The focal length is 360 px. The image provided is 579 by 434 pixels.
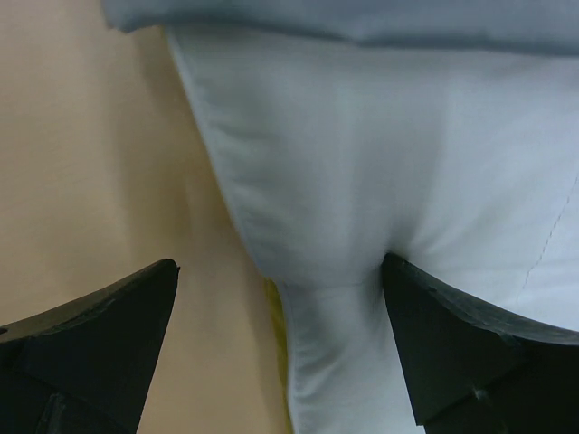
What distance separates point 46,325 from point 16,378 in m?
0.017

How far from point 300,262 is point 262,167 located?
0.135ft

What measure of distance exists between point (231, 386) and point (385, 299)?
111 millimetres

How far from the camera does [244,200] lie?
0.454ft

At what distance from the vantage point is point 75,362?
0.266 ft

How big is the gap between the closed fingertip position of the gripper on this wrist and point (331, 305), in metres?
0.029

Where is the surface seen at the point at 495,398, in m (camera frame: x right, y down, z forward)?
(0.040, 0.035, 0.069)

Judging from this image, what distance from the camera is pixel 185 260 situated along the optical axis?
17.1 centimetres

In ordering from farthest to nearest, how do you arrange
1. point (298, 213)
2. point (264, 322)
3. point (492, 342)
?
point (264, 322) → point (298, 213) → point (492, 342)

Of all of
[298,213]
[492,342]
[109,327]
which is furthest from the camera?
[298,213]

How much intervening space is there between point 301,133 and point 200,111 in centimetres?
3.7

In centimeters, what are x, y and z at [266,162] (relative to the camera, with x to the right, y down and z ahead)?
(-0.9, -2.1, 13.2)

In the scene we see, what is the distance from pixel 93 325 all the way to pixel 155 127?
88mm

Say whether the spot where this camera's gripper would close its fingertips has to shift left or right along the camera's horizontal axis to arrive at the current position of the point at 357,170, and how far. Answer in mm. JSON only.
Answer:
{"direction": "right", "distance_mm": 30}

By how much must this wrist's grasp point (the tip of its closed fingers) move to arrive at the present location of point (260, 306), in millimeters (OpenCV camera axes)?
(-11, 27, 39)

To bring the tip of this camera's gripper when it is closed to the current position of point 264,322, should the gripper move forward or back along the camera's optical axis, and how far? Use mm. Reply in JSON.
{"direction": "forward", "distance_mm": 43}

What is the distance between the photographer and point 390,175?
0.442ft

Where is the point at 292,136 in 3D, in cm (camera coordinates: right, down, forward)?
(0.0, -2.9, 12.7)

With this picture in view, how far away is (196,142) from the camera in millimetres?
153

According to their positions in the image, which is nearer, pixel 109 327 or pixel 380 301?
pixel 109 327

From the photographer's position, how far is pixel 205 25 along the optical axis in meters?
0.115

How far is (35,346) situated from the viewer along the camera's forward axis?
0.069 metres

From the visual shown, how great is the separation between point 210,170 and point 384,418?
150 mm

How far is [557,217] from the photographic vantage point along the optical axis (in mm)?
148

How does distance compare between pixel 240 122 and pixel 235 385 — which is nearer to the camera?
pixel 240 122

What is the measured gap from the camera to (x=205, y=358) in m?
0.194
